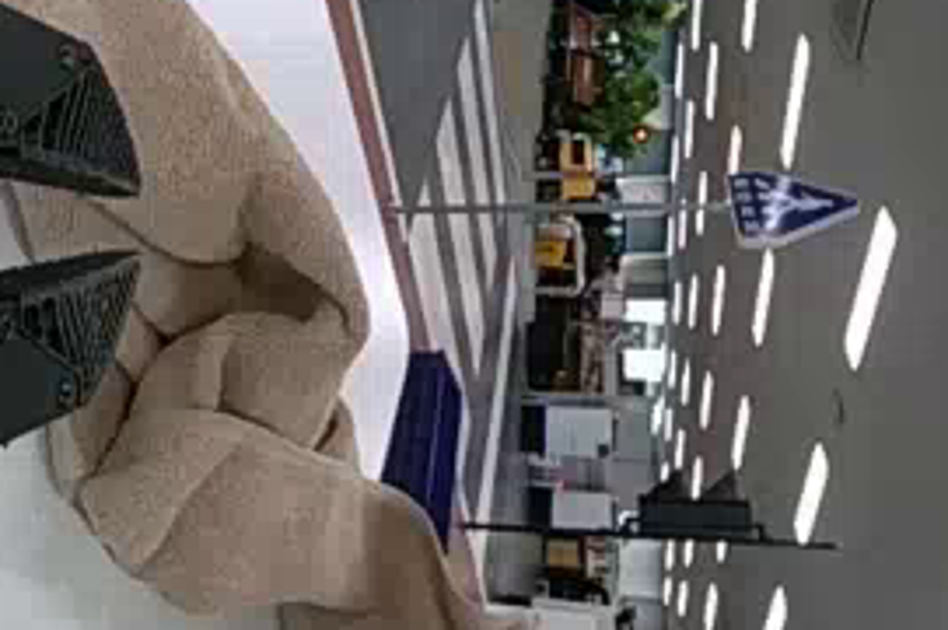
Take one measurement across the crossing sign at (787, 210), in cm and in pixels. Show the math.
Actual size ≈ 49.0 cm
Edge pixels: (732, 210), (858, 210)
Apparent size = 858 − 732 = 126 px
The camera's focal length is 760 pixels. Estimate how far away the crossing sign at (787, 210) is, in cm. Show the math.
Depth = focal length × actual size ÷ apparent size = 760 × 49.0 ÷ 126 = 295.6 cm
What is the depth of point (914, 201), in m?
4.253
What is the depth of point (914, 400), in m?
4.276
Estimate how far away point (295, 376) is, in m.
0.300
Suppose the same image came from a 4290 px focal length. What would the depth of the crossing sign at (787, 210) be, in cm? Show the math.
Depth = focal length × actual size ÷ apparent size = 4290 × 49.0 ÷ 126 = 1668.3 cm
